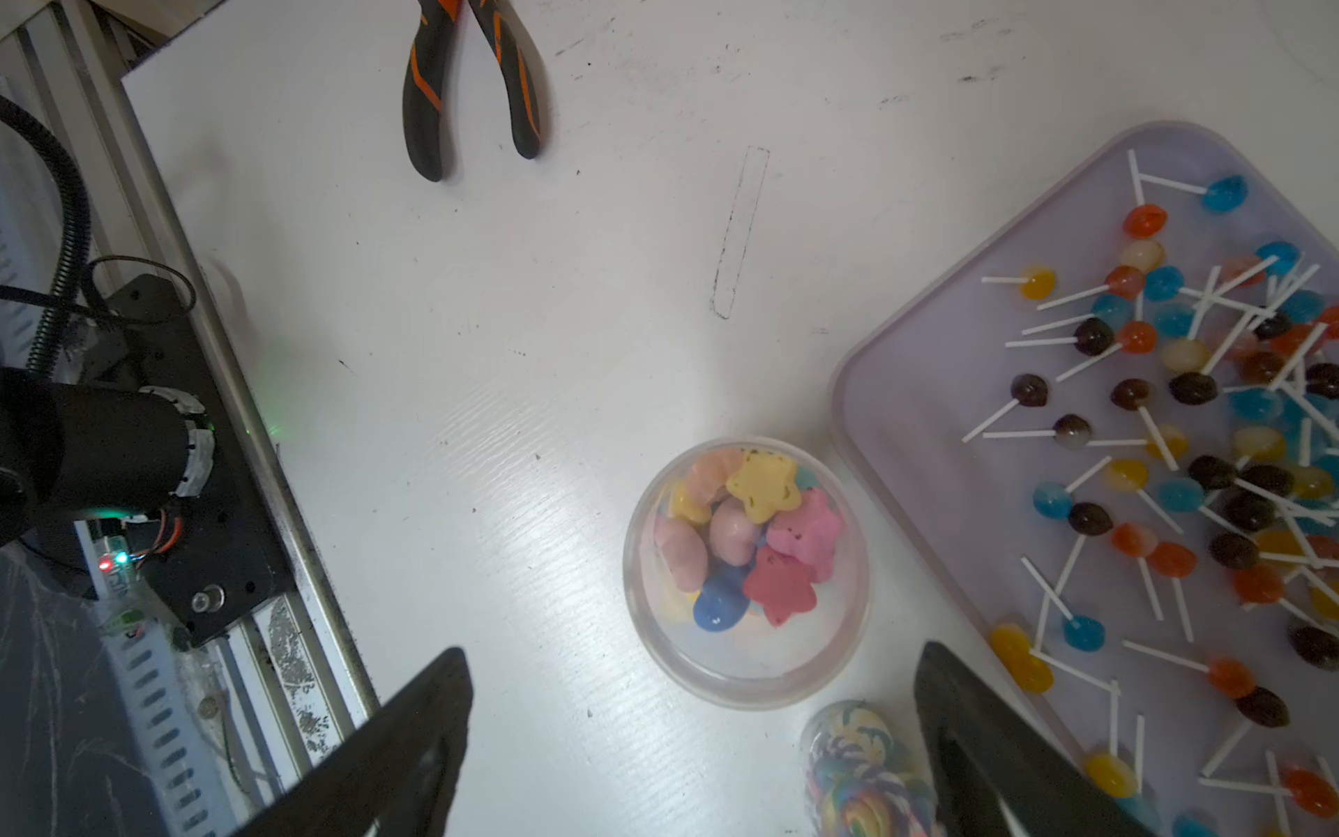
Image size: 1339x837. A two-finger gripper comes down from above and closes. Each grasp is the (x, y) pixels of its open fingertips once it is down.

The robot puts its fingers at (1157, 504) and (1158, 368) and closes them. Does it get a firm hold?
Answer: No

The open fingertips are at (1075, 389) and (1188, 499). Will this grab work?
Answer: Yes

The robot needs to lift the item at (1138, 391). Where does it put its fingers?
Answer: [[1088, 437], [1230, 434]]

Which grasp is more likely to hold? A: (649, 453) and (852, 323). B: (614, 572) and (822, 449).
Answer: B

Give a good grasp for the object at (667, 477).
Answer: [[614, 572], [824, 453]]

